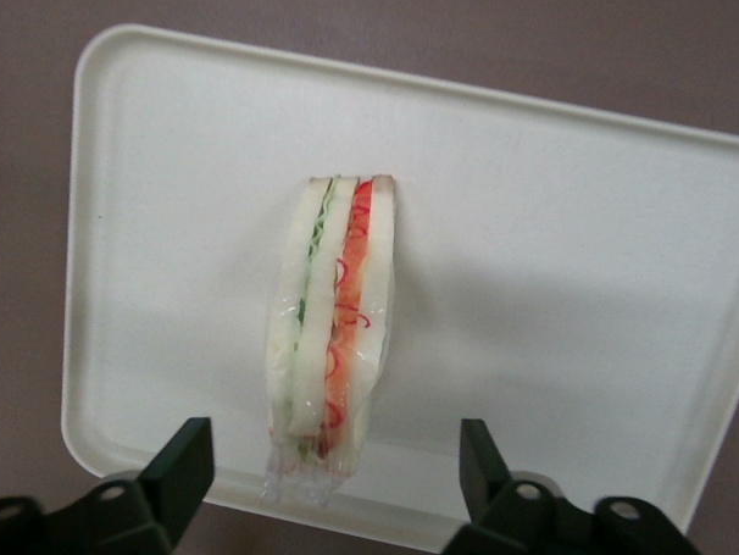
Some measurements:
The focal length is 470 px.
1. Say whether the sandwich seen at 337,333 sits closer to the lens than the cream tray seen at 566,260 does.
Yes
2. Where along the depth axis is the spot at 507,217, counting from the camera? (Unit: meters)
Looks like 0.251 m.
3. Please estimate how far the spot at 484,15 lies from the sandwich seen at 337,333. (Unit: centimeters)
About 17.3 cm apart.
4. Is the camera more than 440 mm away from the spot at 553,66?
No
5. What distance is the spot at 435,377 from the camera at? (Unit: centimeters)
Depth: 27.4 cm.
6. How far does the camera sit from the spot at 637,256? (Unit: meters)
Around 0.249 m.
